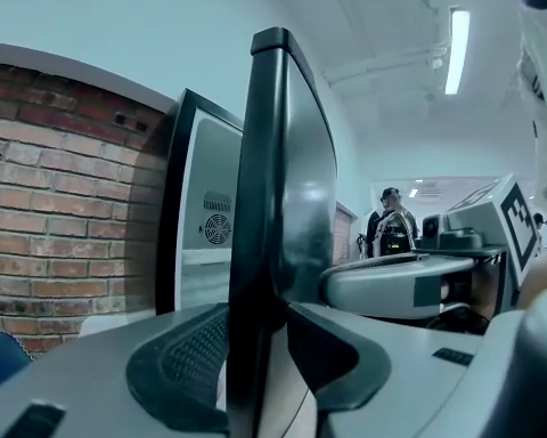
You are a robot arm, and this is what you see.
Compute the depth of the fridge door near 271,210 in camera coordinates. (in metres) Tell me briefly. Seen from the camera, the fridge door near 271,210 lies at a depth of 0.093 metres.
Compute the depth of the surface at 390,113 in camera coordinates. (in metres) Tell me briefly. Seen from the camera, the surface at 390,113 lies at a depth of 2.326 metres.
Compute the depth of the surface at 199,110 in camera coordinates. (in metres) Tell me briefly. Seen from the camera, the surface at 199,110 lies at a depth of 0.188 metres.
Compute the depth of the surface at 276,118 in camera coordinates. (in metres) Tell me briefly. Seen from the camera, the surface at 276,118 lies at a depth of 0.095 metres.
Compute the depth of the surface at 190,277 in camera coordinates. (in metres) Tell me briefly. Seen from the camera, the surface at 190,277 lies at a depth of 0.391 metres.
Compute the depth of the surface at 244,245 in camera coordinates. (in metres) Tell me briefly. Seen from the camera, the surface at 244,245 lies at a depth of 0.094 metres.
